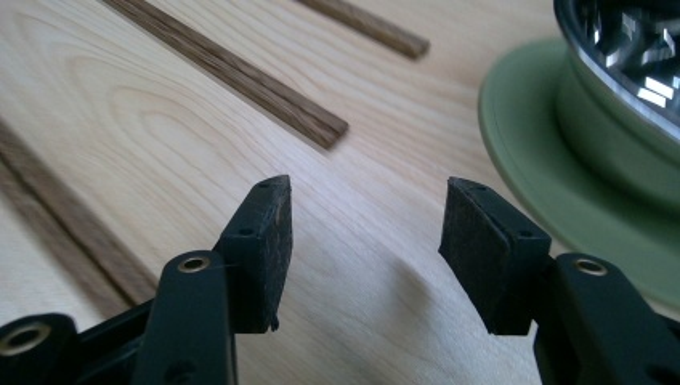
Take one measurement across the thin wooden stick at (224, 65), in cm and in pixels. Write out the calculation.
Real size ≈ 1.3 cm
Endpoints: (217, 77), (231, 54)
Size in pixels = √((231 - 217)² + (77 - 54)²) = 27 px
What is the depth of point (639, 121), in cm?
10.8
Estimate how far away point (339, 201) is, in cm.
13.1
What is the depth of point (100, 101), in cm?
14.7
